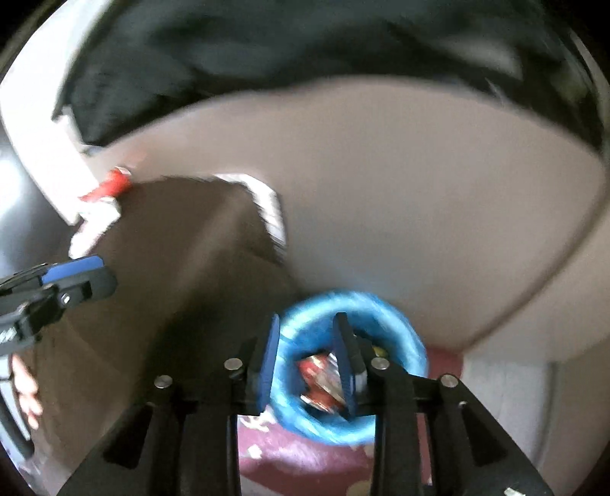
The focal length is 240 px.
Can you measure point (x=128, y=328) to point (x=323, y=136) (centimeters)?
approx. 23.3 cm
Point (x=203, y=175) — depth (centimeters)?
approx. 28.1 cm
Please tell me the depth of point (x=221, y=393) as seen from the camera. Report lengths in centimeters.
approx. 6.3 cm
